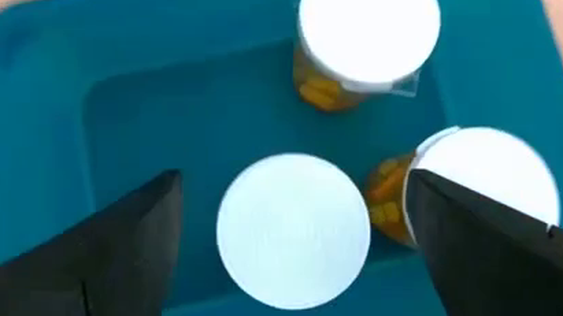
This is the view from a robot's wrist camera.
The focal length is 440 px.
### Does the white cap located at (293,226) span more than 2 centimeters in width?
yes

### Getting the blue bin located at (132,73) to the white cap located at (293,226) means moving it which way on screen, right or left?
right

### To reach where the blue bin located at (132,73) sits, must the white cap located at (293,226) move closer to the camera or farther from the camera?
farther

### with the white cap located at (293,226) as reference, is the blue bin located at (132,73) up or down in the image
up

